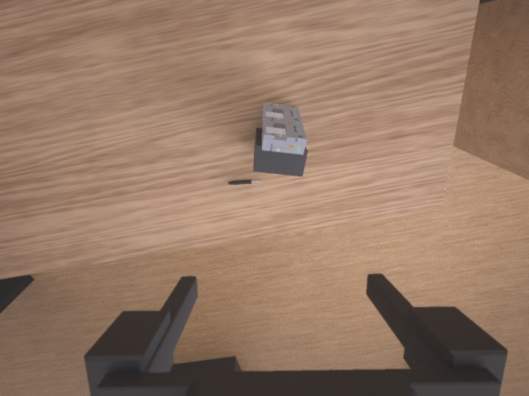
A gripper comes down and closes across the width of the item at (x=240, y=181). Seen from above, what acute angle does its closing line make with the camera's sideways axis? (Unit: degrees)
89°
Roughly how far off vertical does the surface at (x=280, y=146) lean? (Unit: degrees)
79°
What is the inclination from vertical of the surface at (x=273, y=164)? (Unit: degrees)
90°
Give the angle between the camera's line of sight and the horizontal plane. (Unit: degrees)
61°
